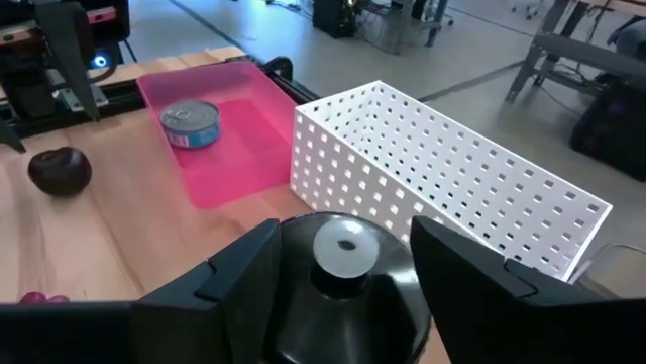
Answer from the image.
1. how far to the black lid located at column 344, row 257 from the fingertips
Give it in inches.
0.4
